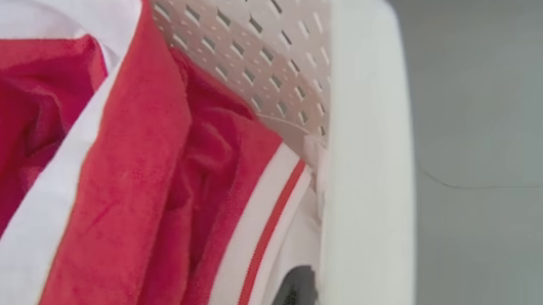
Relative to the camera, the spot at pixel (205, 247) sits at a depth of 0.15 meters.
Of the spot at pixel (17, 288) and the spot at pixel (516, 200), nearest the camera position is the spot at pixel (17, 288).
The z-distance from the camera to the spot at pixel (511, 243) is 0.20 meters.
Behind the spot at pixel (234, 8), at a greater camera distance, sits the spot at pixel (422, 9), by 0.10 meters.
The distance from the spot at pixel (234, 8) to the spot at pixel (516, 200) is 0.14 meters.
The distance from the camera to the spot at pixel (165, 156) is 0.14 meters.
